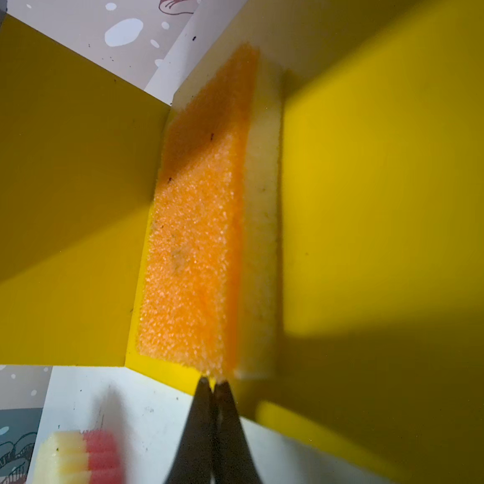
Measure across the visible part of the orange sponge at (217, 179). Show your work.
Physical span ~ 11.1 cm
Opposite edges: (204, 372), (225, 63)
Span in pixels = sqrt((225 - 204)**2 + (372 - 63)**2) = 310 px
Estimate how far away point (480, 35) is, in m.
0.06
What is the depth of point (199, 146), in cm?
12.0
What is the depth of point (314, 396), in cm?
7.6
